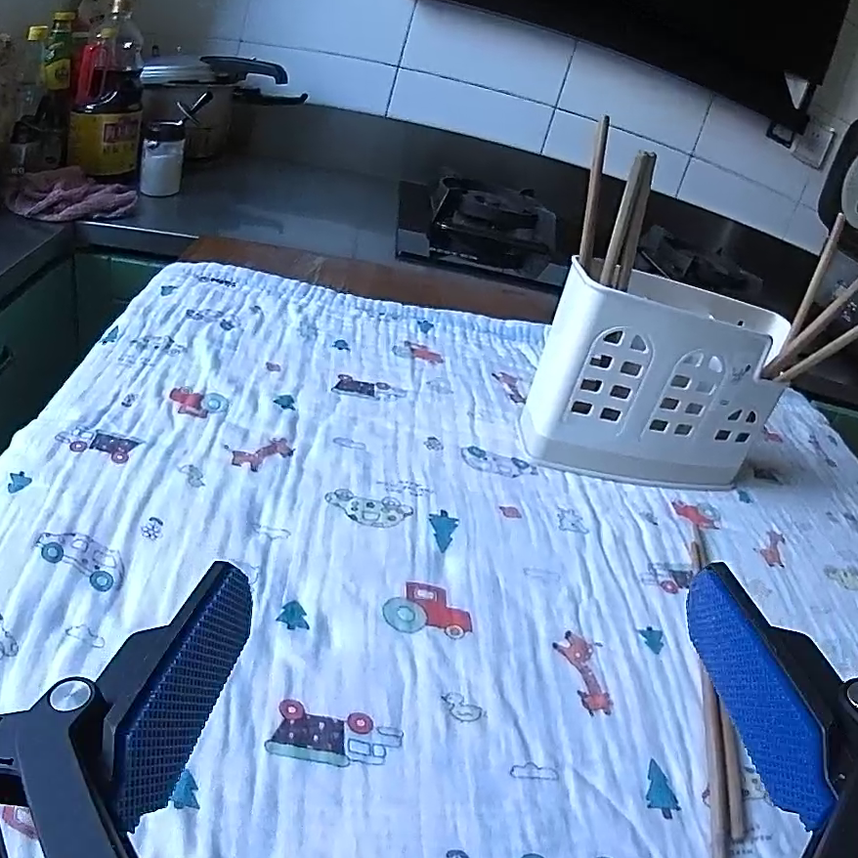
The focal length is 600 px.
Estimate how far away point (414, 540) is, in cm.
34.2
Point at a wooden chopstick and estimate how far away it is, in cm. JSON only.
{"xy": [596, 164], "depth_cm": 38.1}
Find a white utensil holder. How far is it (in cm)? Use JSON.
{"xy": [650, 389], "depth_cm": 41.3}
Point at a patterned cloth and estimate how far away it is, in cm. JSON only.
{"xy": [433, 822], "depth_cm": 20.5}
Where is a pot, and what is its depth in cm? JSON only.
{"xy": [183, 89], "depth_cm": 83.4}
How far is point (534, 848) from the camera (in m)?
0.20
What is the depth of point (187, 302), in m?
0.51
